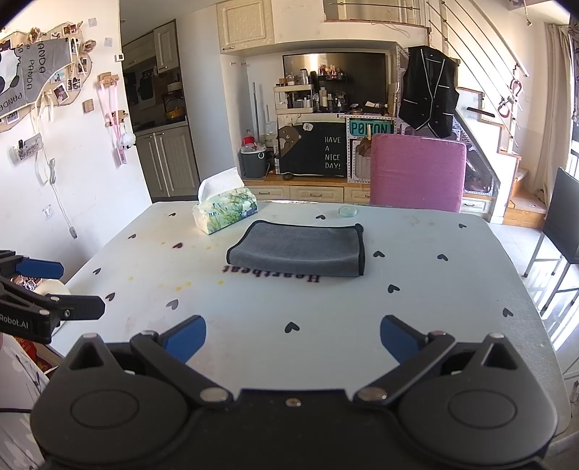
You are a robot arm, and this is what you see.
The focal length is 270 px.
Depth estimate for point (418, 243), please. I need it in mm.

The depth is 635 mm.

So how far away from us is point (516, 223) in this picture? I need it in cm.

200.5 cm.

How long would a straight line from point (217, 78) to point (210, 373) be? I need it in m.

Estimated: 2.370 m.

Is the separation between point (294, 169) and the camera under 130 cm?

no

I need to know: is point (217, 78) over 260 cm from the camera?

no

